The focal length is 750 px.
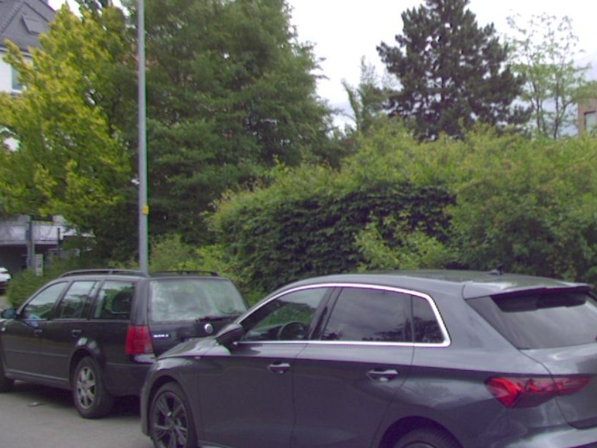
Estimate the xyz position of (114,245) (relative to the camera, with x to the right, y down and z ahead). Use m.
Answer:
(-5.02, 0.60, 22.21)

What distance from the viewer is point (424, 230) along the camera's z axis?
10515mm

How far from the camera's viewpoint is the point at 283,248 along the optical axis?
12.4 meters

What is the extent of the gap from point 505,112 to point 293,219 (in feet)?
69.3

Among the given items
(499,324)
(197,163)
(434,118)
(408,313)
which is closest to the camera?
(499,324)

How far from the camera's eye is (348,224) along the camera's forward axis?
441 inches

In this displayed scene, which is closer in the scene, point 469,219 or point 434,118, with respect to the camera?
point 469,219

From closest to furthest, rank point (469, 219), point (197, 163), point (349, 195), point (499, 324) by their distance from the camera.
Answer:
point (499, 324) → point (469, 219) → point (349, 195) → point (197, 163)

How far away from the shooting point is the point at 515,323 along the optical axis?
12.0 feet

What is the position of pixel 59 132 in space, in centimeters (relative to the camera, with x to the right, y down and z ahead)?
(-613, -232, 2121)

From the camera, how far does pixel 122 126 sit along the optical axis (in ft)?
82.8

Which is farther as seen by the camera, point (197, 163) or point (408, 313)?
point (197, 163)

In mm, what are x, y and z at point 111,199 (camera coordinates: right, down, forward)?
(-5405, -657, 23594)

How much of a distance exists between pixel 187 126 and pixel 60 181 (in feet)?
24.5

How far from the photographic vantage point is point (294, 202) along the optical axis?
40.0 ft

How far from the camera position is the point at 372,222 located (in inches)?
432

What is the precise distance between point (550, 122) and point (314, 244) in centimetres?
3148

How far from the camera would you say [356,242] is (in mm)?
11183

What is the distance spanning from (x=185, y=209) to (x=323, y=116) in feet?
18.6

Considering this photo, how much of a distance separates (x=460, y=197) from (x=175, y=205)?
43.2 ft

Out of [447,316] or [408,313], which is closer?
[447,316]

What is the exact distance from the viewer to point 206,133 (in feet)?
65.9

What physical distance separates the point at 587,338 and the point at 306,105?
1887 cm
